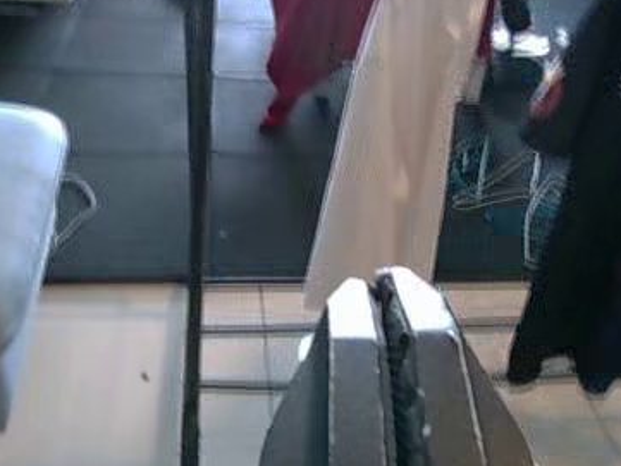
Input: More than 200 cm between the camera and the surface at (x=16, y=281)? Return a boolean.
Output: false
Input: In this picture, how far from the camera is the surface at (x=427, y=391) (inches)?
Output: around 3.0 in
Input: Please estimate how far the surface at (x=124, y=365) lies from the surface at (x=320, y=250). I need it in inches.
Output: around 23.1 in
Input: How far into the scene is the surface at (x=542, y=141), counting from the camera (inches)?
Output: around 35.4 in
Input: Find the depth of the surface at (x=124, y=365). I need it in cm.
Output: around 114.6 cm
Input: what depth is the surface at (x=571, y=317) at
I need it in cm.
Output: around 101.2 cm
